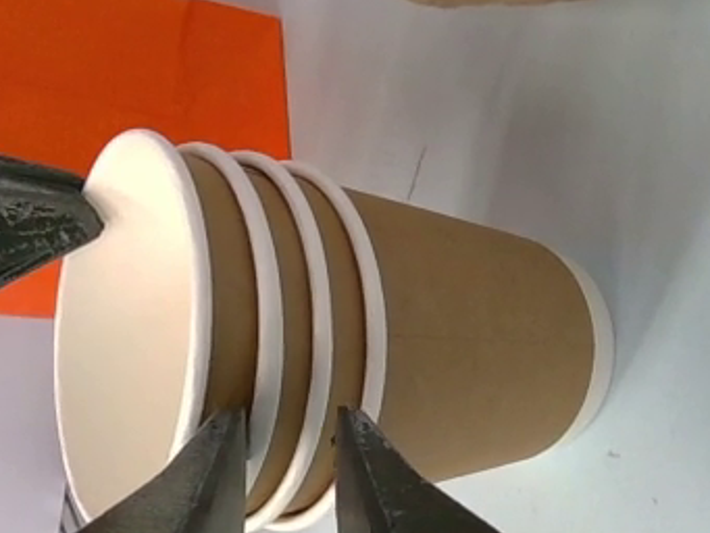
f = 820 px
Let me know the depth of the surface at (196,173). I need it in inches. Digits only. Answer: 6.1
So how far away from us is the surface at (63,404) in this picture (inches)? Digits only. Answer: 7.9
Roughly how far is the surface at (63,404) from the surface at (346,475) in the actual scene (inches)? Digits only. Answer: 4.5
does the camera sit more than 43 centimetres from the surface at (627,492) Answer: no
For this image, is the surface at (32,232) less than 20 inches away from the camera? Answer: yes
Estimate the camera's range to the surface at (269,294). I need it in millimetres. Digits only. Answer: 148
